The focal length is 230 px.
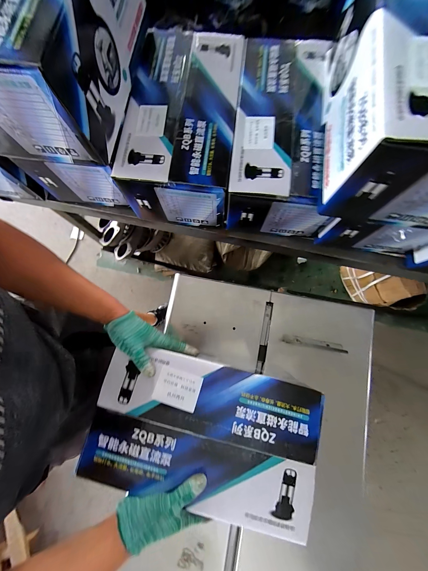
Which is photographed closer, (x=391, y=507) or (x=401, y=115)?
(x=401, y=115)

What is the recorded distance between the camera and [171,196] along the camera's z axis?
0.48 m

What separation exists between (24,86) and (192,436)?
22.34 inches

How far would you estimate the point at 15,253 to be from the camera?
0.33 meters

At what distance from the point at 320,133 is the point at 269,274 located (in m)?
0.94

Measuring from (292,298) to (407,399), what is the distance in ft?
3.56

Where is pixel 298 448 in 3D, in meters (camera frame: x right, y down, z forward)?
(0.144, 0.278, 0.387)

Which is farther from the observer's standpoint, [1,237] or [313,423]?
[313,423]

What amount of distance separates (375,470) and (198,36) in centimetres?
184.6

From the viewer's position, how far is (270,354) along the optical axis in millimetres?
596

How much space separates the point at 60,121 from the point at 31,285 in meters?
0.25

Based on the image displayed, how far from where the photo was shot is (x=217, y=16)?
0.76 metres

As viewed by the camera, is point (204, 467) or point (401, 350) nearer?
point (204, 467)

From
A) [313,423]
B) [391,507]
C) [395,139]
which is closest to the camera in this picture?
[395,139]

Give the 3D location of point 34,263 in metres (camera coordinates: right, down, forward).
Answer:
(-0.272, -0.033, 0.345)

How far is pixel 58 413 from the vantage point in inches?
14.00

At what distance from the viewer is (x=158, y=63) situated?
0.53 meters

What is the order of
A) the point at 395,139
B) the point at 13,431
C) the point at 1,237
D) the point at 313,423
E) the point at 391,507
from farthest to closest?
the point at 391,507 > the point at 313,423 > the point at 1,237 > the point at 395,139 > the point at 13,431

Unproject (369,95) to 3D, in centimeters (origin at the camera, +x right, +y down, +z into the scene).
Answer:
(20.6, -25.1, 30.0)

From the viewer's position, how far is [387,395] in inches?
46.99

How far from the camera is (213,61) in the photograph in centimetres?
51.9

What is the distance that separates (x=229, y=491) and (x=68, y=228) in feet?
5.05

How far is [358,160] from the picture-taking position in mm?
309
